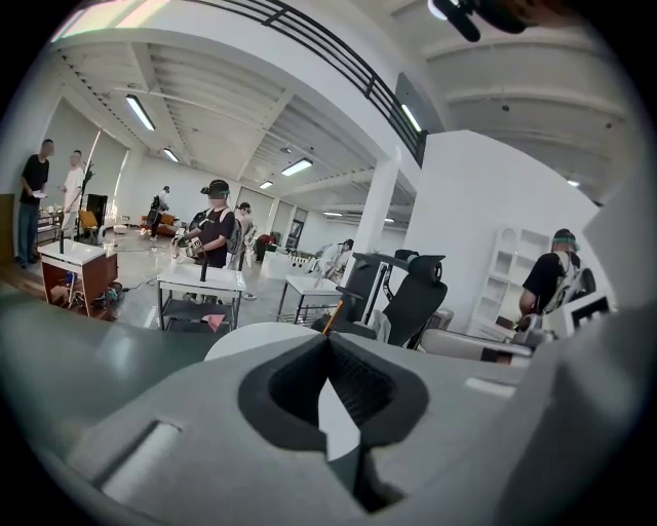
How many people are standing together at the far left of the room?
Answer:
Two people
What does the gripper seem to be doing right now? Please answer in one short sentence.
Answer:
It seems to be holding or reaching for a thin orange stick.
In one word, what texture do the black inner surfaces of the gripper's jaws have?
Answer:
Ridged
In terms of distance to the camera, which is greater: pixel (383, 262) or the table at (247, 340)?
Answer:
Pixel (383, 262).
